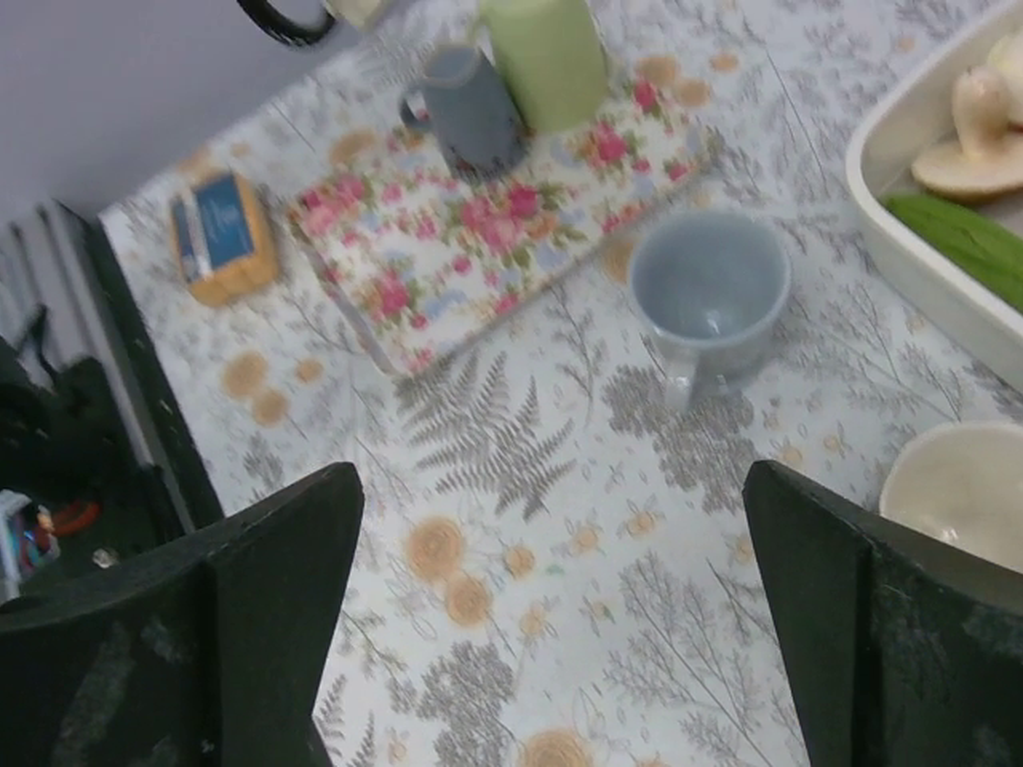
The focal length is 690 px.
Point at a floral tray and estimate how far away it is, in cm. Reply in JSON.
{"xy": [433, 248], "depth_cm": 53.0}
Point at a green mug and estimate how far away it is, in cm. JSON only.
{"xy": [542, 31], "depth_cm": 47.8}
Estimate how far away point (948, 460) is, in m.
0.294
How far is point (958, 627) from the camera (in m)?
0.071
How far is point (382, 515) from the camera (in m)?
0.455
